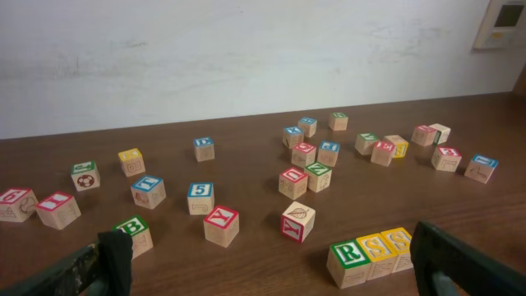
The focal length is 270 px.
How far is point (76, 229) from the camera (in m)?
0.33
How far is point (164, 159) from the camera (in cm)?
46.9
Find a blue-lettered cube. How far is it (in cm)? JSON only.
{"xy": [200, 196], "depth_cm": 33.9}
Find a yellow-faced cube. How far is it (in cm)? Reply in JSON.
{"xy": [130, 156], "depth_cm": 41.9}
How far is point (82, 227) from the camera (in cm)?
32.9
